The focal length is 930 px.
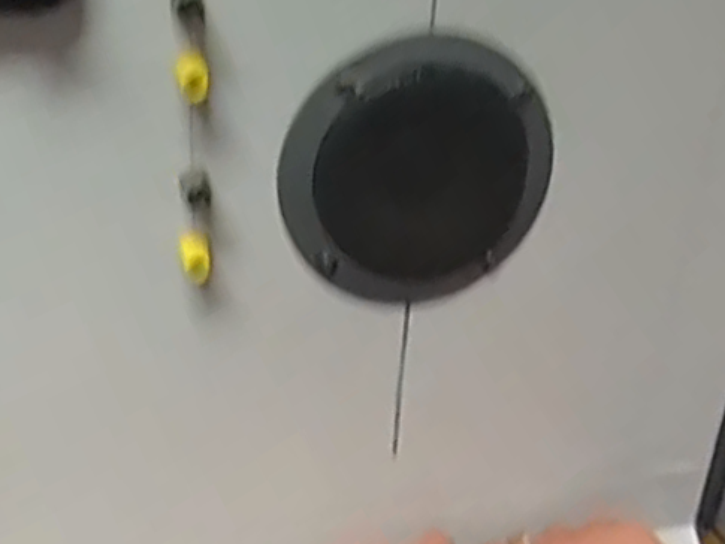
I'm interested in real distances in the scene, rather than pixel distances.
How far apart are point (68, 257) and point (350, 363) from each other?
141 millimetres

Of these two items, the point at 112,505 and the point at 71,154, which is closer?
the point at 71,154

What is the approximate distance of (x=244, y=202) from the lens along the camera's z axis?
15.60 inches

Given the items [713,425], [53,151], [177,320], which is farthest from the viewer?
[713,425]

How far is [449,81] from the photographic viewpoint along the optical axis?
1.318ft

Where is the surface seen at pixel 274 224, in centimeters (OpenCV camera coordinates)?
(-3.8, -2.1, 40.5)

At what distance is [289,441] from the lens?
0.466 metres

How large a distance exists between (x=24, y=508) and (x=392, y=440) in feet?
0.596

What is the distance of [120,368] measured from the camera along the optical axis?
427 millimetres

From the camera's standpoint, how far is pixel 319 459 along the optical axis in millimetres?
472

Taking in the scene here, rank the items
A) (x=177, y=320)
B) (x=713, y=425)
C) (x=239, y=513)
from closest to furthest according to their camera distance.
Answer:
(x=177, y=320)
(x=239, y=513)
(x=713, y=425)

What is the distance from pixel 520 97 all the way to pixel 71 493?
281mm

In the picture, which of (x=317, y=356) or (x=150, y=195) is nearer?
(x=150, y=195)

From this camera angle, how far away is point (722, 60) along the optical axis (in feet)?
1.447

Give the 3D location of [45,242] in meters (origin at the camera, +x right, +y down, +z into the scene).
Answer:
(-0.131, -0.012, 0.387)

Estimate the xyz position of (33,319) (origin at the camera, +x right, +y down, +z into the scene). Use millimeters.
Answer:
(-141, 20, 402)

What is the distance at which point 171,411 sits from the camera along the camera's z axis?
17.50 inches

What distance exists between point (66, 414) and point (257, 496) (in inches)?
4.16

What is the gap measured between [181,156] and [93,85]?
0.043m

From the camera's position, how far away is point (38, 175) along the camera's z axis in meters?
0.371

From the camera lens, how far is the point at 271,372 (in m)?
0.444

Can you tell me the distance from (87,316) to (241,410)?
0.293ft

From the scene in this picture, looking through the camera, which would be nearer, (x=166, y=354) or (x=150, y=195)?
(x=150, y=195)
